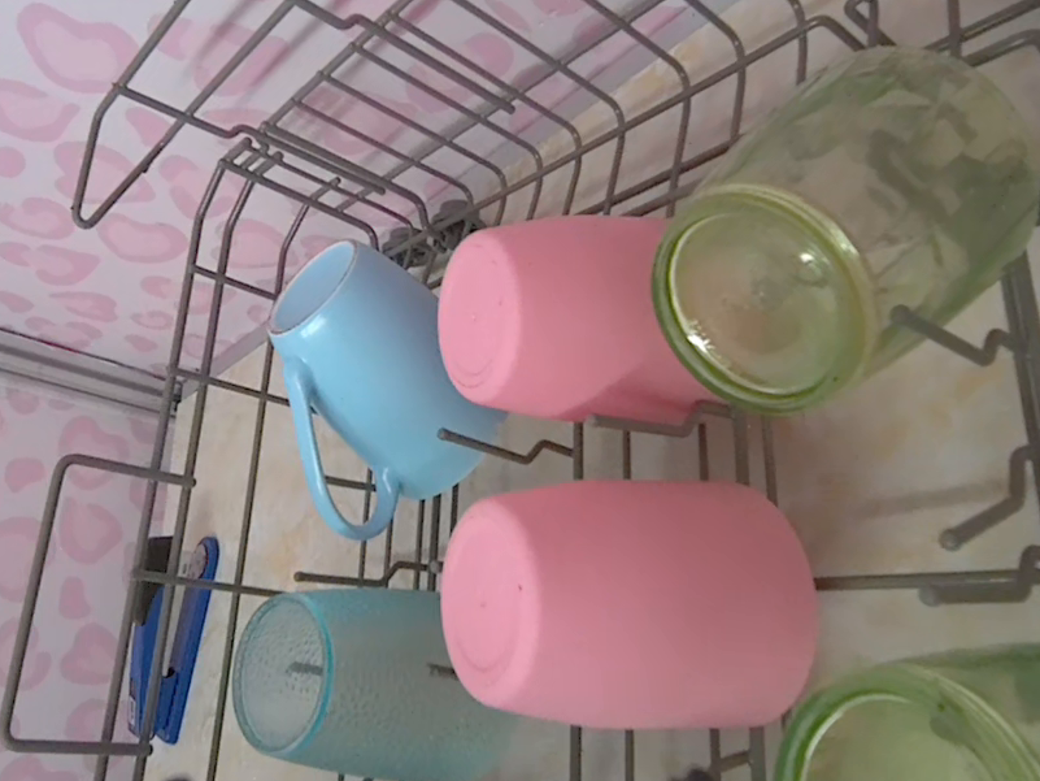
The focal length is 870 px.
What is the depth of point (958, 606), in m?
0.298
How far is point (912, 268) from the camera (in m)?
0.219
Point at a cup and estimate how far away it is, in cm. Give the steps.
Location: (625, 598)
Edge pixels: (440, 604), (816, 604)
Apparent size = 816 - 440 = 376 px
True size: about 12.0 cm
Depth = focal length * true size / apparent size = 870 * 12.0 / 376 = 27.8 cm
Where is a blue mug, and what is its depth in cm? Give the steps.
Location: (356, 311)
Edge pixels: (298, 271), (431, 495)
Apparent size = sqrt((431 - 298)^2 + (495 - 271)^2) = 261 px
True size: about 11.9 cm
Depth = focal length * true size / apparent size = 870 * 11.9 / 261 = 39.7 cm
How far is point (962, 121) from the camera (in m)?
0.238
